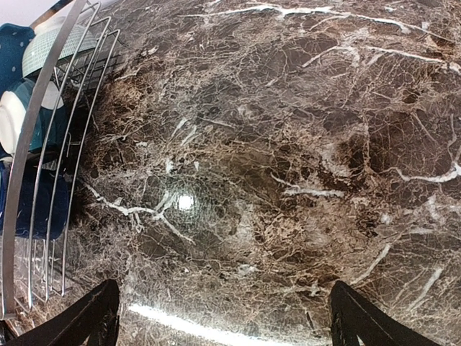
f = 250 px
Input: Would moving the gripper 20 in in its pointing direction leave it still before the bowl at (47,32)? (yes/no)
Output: no
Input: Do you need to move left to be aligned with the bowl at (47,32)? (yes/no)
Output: yes
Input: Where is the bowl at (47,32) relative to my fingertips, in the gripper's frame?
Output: left 8.2 in, up 5.9 in and forward 7.6 in
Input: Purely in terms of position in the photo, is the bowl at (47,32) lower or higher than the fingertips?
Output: higher
